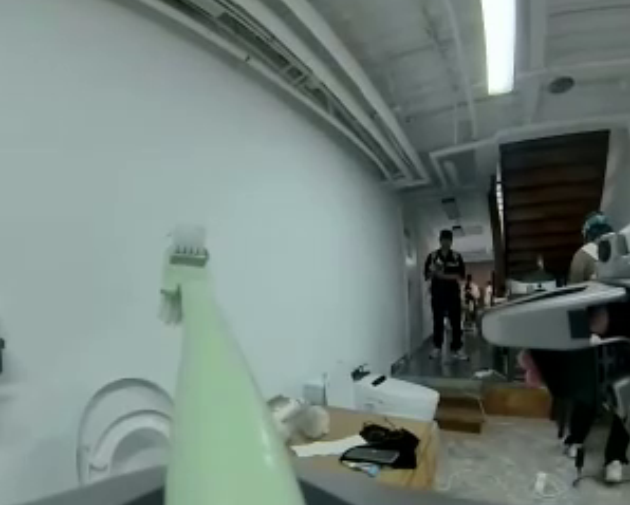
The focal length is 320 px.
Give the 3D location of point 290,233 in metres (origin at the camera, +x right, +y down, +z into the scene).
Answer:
(-0.136, -0.111, 1.852)

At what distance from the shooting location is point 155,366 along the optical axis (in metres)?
0.945

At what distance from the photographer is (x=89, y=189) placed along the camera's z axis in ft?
2.743

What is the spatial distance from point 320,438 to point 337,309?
1.233 metres

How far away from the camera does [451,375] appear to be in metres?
3.111

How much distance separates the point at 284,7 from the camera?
1.417 m

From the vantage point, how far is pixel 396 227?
13.689 ft

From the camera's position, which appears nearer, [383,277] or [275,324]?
[275,324]

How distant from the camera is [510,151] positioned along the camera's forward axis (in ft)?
11.418

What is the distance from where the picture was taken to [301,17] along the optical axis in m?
1.389

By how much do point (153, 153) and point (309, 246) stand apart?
115.3 centimetres

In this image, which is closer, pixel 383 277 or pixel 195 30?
pixel 195 30

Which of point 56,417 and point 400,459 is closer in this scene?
point 56,417

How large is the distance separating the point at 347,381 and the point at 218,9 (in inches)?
80.95

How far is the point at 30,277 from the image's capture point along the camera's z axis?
63.6 cm

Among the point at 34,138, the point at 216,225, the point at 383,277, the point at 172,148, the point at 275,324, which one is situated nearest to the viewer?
the point at 34,138

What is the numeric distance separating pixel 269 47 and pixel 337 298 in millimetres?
1662

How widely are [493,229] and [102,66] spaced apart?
508.3cm

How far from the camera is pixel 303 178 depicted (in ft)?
6.889

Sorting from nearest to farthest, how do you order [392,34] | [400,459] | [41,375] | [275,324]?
[41,375]
[400,459]
[275,324]
[392,34]

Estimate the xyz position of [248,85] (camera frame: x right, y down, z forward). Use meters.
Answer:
(-0.338, -0.957, 1.718)

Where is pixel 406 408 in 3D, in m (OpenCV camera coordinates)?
(0.660, 1.029, 2.038)

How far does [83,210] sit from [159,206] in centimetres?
29.6
